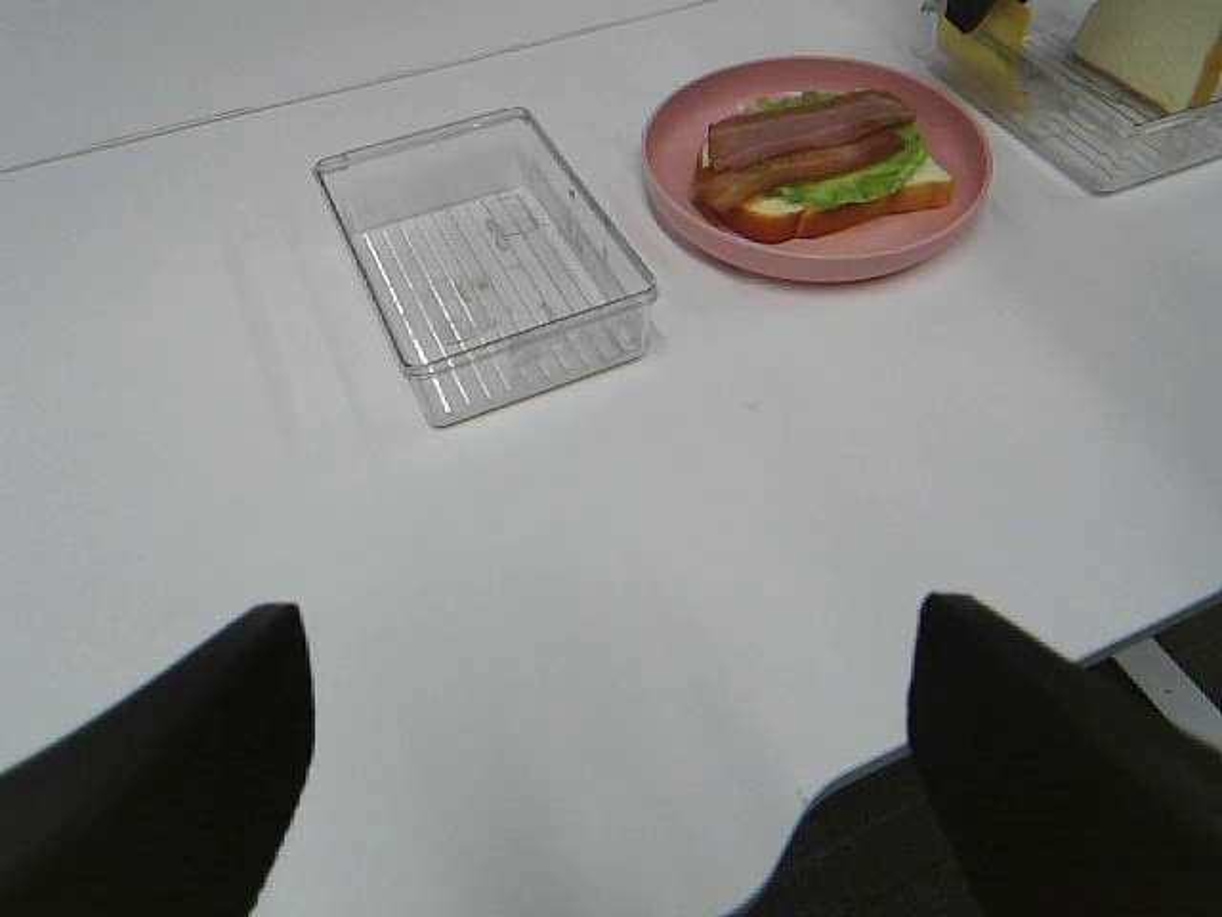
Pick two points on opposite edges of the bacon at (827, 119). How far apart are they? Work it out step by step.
Actual size ~ 12.2 cm
Edge pixels: (709, 148), (902, 102)
Size in pixels = sqrt((902 - 709)**2 + (148 - 102)**2) = 198 px
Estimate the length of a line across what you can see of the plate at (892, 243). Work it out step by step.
Actual size ~ 20.6 cm
Edge pixels: (644, 157), (990, 181)
Size in pixels = sqrt((990 - 644)**2 + (181 - 157)**2) = 347 px
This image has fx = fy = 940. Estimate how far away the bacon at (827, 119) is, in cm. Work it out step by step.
Distance from the camera = focal length * actual size / size in pixels = 940 * 12.2 / 198 = 57.9 cm
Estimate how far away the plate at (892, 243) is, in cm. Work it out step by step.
Distance from the camera = focal length * actual size / size in pixels = 940 * 20.6 / 347 = 55.8 cm
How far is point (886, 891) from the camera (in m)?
1.027
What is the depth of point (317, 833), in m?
0.348
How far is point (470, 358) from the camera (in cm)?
44.5
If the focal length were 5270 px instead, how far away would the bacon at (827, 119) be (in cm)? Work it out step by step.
Distance from the camera = focal length * actual size / size in pixels = 5270 * 12.2 / 198 = 324.7 cm
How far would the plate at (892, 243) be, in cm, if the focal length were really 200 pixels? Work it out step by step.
Distance from the camera = focal length * actual size / size in pixels = 200 * 20.6 / 347 = 11.9 cm
